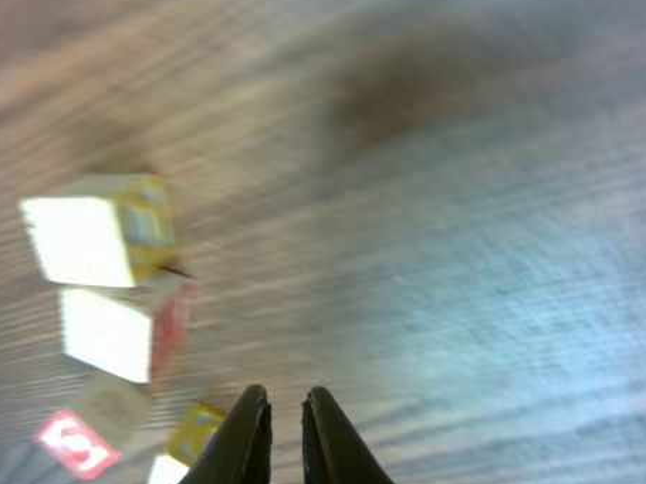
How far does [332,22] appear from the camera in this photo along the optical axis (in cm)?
12.3

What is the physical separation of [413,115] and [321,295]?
66mm

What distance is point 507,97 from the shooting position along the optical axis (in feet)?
0.398

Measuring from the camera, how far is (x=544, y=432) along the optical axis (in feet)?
0.520

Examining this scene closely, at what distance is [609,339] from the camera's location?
0.140 metres

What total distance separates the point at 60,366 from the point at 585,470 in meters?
0.221

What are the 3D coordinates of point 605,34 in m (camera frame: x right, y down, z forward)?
(0.065, -0.048, 0.111)

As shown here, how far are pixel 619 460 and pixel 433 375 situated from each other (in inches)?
2.50

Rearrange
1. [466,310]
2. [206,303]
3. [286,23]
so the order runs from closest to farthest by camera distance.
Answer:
[286,23], [466,310], [206,303]

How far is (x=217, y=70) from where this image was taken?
0.445 ft

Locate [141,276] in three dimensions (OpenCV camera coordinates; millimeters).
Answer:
(-58, 11, 144)

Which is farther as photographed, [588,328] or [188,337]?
[188,337]

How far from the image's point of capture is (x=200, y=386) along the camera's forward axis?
0.191 m

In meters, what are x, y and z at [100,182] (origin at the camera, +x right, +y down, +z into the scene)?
(-0.077, -0.021, 0.152)

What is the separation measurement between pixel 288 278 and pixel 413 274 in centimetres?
4.2

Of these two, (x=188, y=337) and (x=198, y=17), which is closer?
(x=198, y=17)

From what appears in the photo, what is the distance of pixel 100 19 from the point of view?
0.138 m

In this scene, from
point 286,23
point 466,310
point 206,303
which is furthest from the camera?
point 206,303

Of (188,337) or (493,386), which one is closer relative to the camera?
(493,386)

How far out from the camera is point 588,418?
0.152m

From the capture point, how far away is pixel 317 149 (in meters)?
0.138

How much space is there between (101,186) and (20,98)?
2.01 inches

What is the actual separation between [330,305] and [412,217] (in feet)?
0.140
